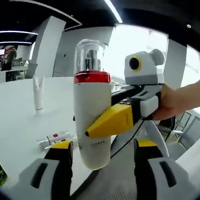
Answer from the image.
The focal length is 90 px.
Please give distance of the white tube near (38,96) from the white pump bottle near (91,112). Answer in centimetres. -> Around 35.1 centimetres.
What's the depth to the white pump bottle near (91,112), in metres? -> It's about 0.083 metres away.
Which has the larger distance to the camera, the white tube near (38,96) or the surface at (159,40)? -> Farther: the surface at (159,40)
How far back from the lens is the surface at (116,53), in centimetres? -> Close to 231.6 centimetres.
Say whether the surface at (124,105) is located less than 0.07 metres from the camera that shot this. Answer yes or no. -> No
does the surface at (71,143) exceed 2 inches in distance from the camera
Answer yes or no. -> Yes
